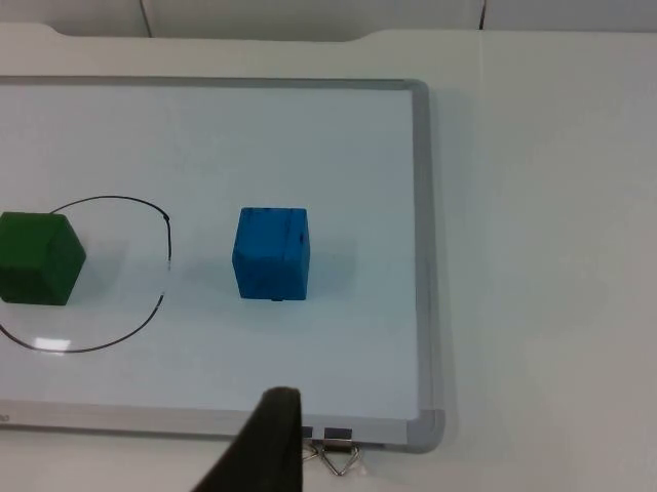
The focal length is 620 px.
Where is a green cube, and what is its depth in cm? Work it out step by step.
Location: (39, 257)
Endpoints: (43, 213), (43, 304)
Apparent size = 304 - 213 = 91 px
Actual size: about 6.8 cm
Depth = focal length * actual size / apparent size = 620 * 6.8 / 91 = 46.3 cm
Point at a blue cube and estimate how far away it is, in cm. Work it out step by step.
Location: (271, 253)
Endpoints: (270, 299), (272, 208)
Apparent size = sqrt((272 - 270)^2 + (299 - 208)^2) = 91 px
Actual size: about 6.8 cm
Depth = focal length * actual size / apparent size = 620 * 6.8 / 91 = 46.3 cm
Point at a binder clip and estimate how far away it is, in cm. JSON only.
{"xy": [339, 451], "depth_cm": 39.9}
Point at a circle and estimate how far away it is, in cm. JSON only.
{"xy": [164, 267], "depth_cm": 49.6}
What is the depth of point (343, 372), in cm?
42.8
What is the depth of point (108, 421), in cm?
41.4
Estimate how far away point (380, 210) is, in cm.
52.5
